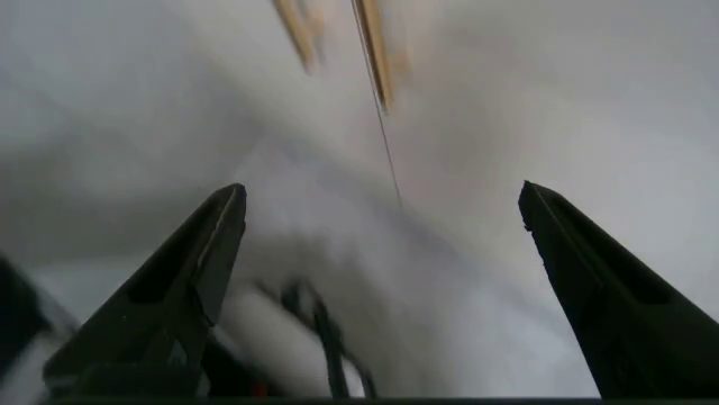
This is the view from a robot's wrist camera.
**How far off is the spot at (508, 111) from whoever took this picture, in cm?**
40.3 centimetres

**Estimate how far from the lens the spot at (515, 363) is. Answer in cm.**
72.4 centimetres

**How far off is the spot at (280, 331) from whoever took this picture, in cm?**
77.8 centimetres

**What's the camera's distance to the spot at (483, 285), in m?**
0.770 metres

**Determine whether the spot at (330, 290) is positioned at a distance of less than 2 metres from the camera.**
yes

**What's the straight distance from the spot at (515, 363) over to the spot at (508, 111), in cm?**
54.4 centimetres

